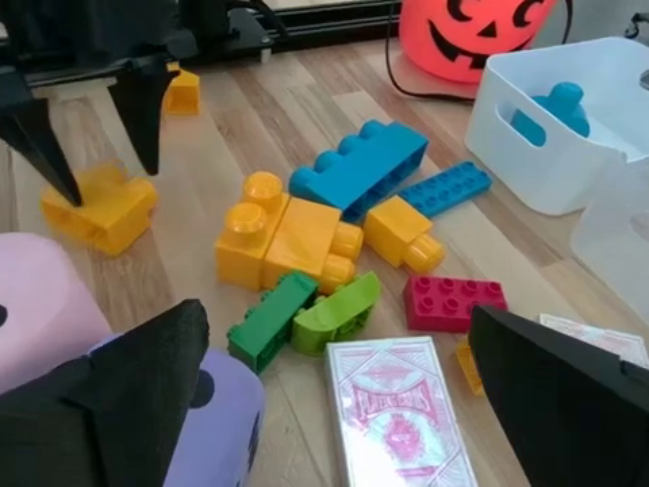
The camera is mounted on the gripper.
### Using a camera frame where z increases straight out from the lens, is the z value of the chunky blue plastic block located at (356, 175) smaller than that of the pink-and-white card pack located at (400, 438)?
No.

### If the gripper and the red block located at (440, 298) were listed in the camera's left-to-right order, would the red block located at (440, 298) come last?
Yes.

### If this image is rotated 90 degrees clockwise, would the pink-and-white card pack end up above or below the gripper?
Below.

